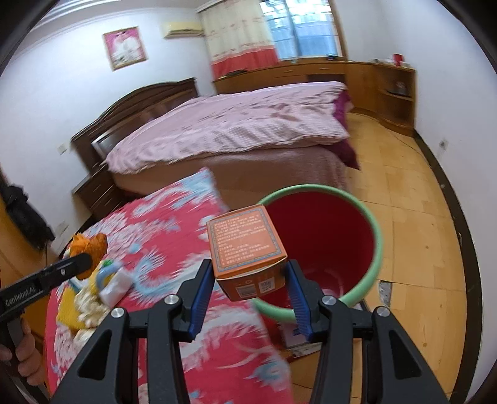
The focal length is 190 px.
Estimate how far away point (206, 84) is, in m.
2.730
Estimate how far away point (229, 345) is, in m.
0.166
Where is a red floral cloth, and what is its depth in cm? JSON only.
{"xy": [232, 364], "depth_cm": 14.9}
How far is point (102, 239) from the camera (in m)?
0.151
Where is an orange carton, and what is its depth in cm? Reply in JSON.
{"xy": [249, 254], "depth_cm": 11.0}
